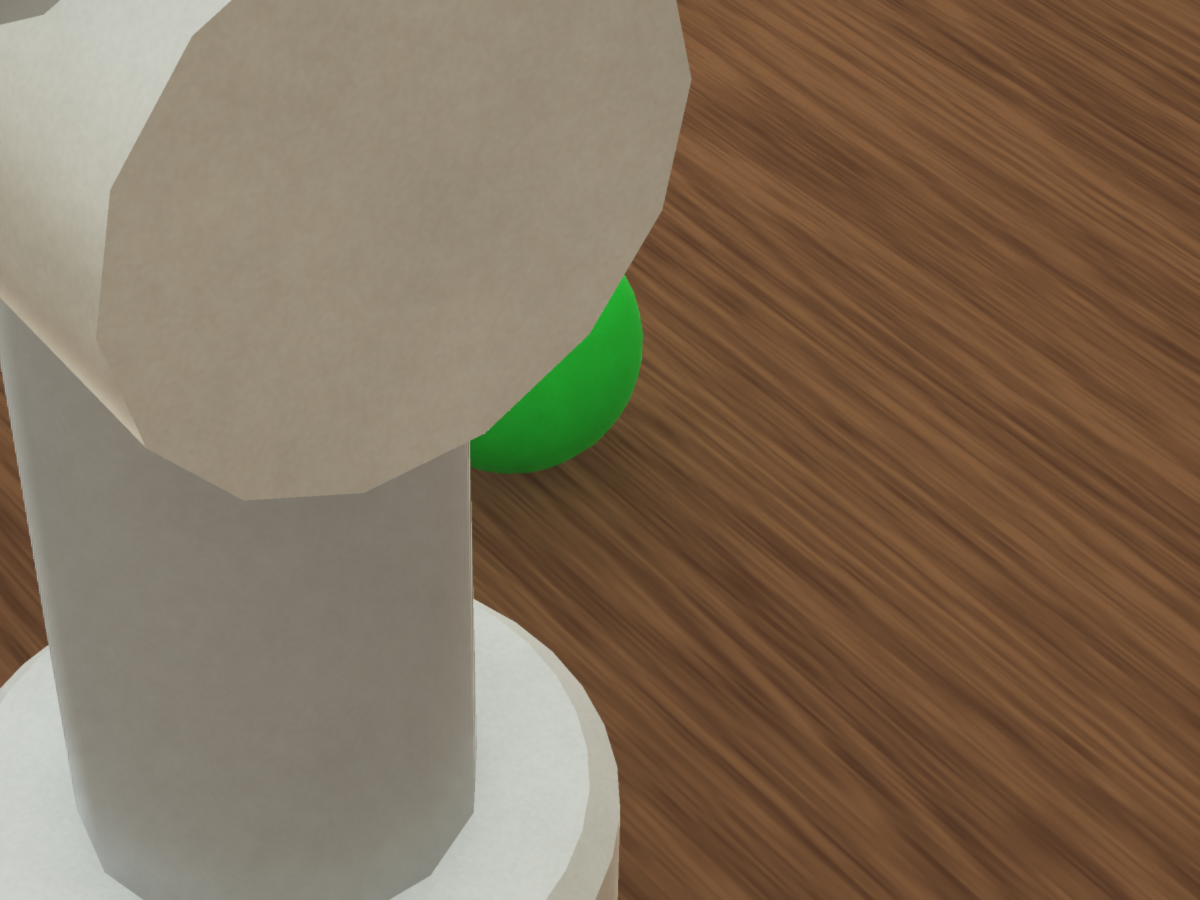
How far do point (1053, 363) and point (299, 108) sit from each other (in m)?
0.255

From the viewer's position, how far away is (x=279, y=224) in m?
0.243

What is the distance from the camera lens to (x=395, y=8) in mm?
238

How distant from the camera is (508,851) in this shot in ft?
1.112

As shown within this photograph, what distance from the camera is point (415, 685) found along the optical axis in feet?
1.026

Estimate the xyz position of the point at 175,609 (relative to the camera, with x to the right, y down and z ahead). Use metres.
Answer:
(-0.046, 0.017, 0.293)

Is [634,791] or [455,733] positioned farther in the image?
[634,791]

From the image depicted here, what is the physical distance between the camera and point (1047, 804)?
39.3cm

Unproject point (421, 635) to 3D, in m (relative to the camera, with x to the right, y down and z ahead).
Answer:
(-0.020, 0.021, 0.308)

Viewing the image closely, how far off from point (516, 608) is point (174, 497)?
14.4cm

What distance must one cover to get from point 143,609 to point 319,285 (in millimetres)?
60

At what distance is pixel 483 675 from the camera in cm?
36.2

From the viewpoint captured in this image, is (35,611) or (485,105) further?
(35,611)

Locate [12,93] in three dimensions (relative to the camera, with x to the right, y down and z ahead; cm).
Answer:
(-5.2, -3.2, 23.9)

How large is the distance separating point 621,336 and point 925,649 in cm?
6.8

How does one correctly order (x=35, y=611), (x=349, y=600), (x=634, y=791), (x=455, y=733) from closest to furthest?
(x=349, y=600) → (x=455, y=733) → (x=634, y=791) → (x=35, y=611)

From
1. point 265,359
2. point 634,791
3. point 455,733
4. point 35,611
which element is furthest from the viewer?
point 35,611

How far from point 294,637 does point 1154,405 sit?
210 millimetres

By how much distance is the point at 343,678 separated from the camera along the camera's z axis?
30.3 cm

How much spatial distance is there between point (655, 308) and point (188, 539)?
0.204 m

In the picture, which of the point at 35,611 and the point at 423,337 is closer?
the point at 423,337

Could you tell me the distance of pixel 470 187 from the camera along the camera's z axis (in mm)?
256

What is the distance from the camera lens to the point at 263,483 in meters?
0.261
